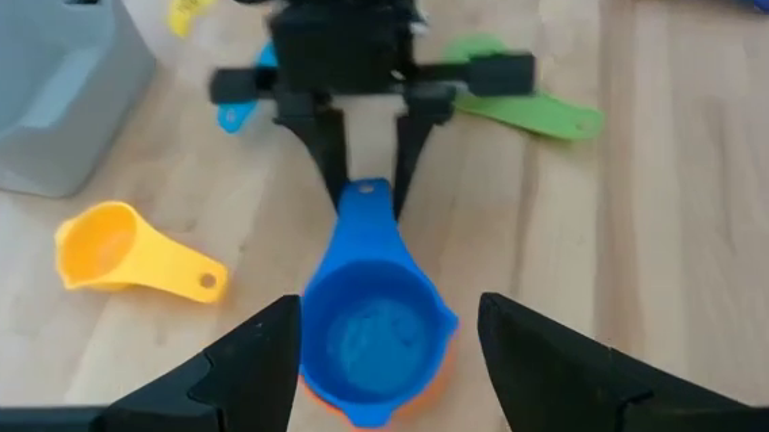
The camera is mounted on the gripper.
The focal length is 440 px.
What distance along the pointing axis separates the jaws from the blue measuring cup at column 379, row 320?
~12.3 cm
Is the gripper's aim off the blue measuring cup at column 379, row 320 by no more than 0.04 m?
no
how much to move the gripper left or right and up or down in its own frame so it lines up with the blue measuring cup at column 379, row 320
right by 0.6 cm, then down by 7.2 cm
